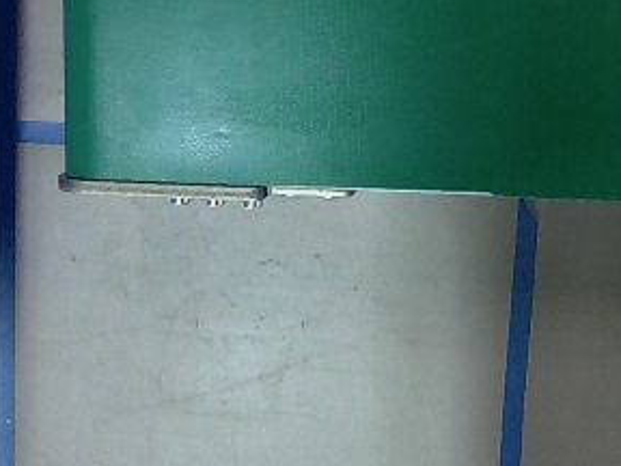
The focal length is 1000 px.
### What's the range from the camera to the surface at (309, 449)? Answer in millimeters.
488

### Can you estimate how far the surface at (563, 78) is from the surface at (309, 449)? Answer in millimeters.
222

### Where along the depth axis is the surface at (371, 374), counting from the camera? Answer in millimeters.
476

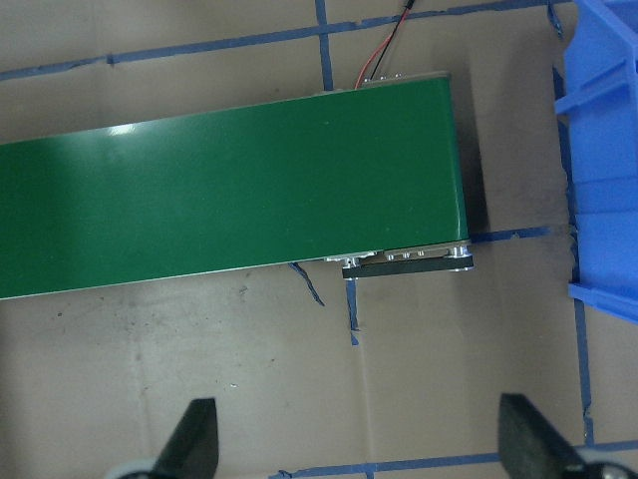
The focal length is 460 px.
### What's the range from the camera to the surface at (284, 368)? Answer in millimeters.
512

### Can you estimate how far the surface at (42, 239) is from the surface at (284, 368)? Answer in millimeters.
278

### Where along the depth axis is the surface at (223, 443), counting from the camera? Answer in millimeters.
520

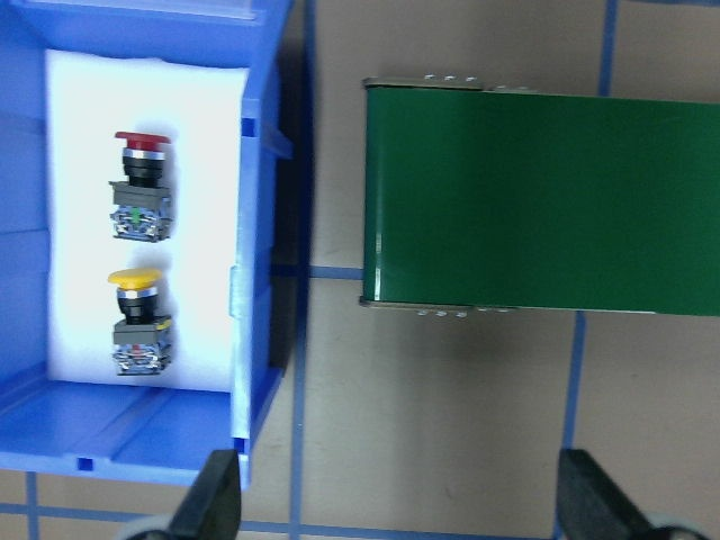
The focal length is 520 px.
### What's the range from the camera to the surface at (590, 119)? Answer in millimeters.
360

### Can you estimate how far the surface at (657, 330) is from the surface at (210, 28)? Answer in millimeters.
432

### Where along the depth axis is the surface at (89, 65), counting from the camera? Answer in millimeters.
396

